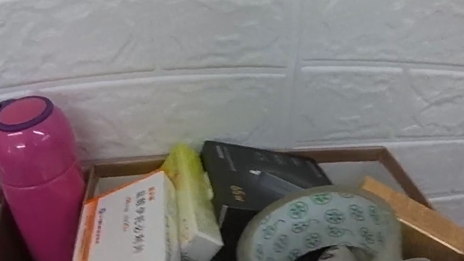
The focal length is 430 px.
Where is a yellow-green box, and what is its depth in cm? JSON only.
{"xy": [192, 202], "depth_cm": 27.8}
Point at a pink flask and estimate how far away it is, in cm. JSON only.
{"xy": [39, 197], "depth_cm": 28.2}
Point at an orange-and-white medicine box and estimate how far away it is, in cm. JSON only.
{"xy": [128, 249], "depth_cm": 24.2}
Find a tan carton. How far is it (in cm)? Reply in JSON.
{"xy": [421, 217], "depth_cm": 25.6}
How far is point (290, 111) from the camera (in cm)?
34.5
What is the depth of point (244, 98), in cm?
33.2
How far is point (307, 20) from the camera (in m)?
0.298
